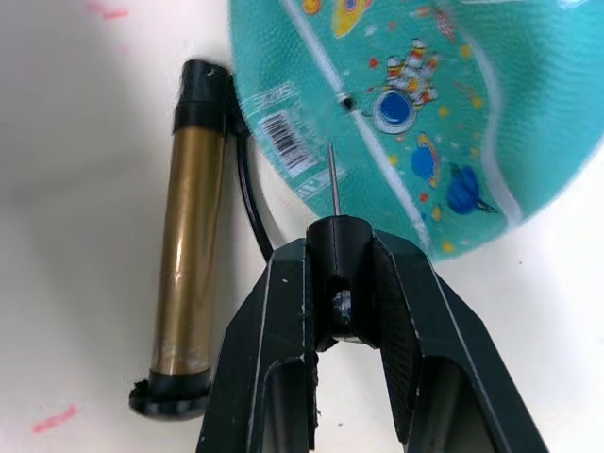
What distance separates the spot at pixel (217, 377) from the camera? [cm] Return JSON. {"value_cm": 5.9}
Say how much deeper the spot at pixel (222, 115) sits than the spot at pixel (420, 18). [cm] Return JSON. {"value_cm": 5.2}
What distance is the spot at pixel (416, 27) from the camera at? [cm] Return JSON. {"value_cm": 14.9}
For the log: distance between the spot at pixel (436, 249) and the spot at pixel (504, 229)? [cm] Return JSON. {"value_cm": 2.7}
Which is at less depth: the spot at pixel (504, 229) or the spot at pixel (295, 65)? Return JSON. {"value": "spot at pixel (504, 229)"}
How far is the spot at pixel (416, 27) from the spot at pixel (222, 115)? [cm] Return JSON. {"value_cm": 10.4}
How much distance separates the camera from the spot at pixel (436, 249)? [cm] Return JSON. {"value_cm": 15.5}
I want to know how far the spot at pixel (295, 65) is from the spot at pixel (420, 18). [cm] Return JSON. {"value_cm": 5.6}
